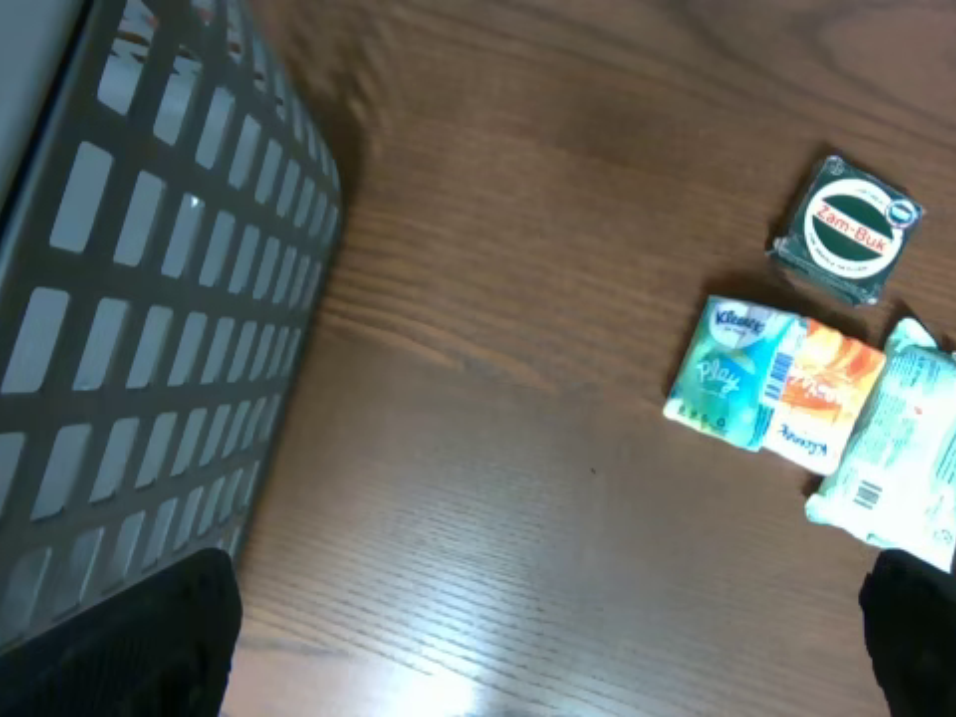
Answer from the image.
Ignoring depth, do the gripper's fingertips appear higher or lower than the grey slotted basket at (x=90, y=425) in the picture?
Lower
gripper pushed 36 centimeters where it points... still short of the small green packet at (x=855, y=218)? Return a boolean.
False
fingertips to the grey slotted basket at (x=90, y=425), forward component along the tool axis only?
About 8.9 centimeters
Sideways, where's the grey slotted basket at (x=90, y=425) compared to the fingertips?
Left by 13.2 centimeters
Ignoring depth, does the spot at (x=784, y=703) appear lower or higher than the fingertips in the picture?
Lower
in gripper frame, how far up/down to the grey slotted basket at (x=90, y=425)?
Down by 2.8 centimeters
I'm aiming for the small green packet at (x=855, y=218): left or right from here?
Right
